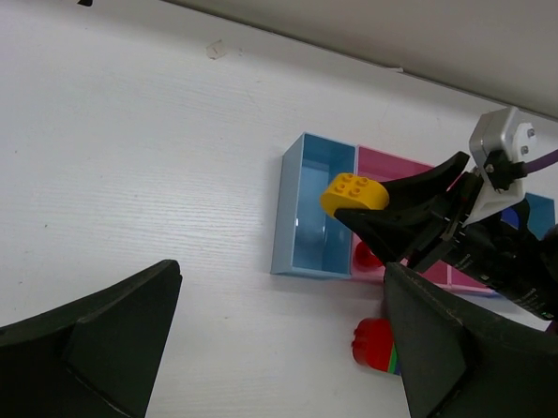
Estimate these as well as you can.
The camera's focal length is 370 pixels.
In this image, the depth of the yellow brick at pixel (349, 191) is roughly 361 mm.
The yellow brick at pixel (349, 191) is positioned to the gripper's right.
